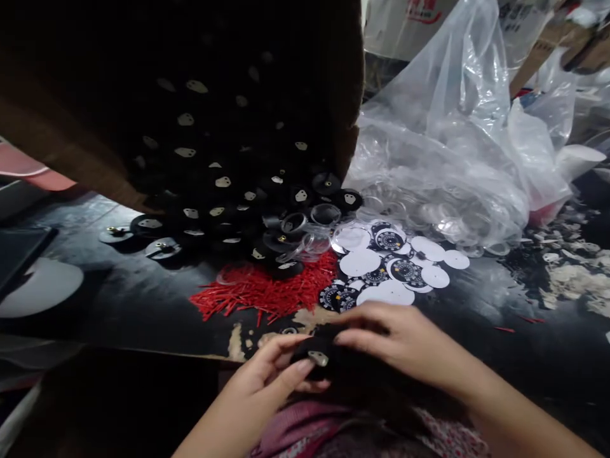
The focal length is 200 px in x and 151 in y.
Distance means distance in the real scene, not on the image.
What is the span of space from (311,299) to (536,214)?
16.86 inches

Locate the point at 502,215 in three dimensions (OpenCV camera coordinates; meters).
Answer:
(0.289, -0.027, 0.247)

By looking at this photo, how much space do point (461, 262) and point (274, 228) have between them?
31.6cm

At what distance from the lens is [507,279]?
26.9cm

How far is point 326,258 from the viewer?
316 mm

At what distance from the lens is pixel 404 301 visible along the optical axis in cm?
26.8

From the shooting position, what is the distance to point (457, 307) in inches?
9.98

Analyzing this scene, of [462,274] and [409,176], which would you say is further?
[409,176]

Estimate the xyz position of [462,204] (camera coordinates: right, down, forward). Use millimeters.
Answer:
(283, -61, 320)

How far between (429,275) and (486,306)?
3.75 inches

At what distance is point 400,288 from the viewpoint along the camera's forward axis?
0.912 feet

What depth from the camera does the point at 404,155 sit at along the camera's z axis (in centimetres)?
38.0

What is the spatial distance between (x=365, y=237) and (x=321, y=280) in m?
0.112

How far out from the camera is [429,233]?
1.115 feet

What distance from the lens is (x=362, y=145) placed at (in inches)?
13.23

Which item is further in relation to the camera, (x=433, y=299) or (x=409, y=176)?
(x=409, y=176)

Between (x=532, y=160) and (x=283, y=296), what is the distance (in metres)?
0.416

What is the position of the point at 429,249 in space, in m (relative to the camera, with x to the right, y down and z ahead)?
(0.211, 0.049, 0.314)

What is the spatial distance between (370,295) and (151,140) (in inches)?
17.28

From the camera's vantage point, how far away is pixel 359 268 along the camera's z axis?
29.6 cm
